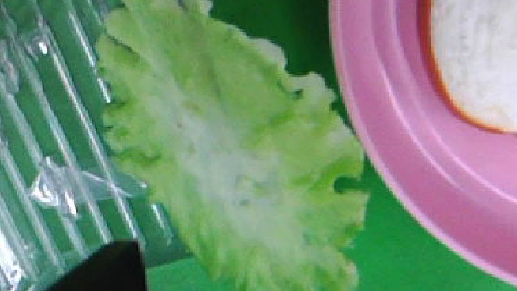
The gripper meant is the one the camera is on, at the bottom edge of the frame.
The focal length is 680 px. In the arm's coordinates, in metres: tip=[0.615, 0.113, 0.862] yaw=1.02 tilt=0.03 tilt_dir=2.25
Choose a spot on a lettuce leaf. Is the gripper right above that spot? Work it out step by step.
Lettuce leaf: at (241, 146)
Going straight down, the gripper lands at: (335, 162)
Error right in the image ~ -0.026 m
Error up in the image ~ -0.002 m
Image right, in the arm's axes = (cos(yaw), sin(yaw)) = (cos(1.02), sin(1.02)) = (0.523, 0.852)
Image up, in the arm's axes = (-sin(yaw), cos(yaw)) = (-0.852, 0.523)
Move = error right * image right + error up * image up = -0.026 * (0.523, 0.852) + (-0.002) * (-0.852, 0.523) = (-0.012, -0.023) m
Goal = tip + move = (0.615, 0.113) + (-0.012, -0.023) = (0.603, 0.090) m
Length of the move = sqrt((-0.012)**2 + (-0.023)**2) = 0.026 m
Lined up (within 0.02 m)? 0.026 >= 0.02, so no
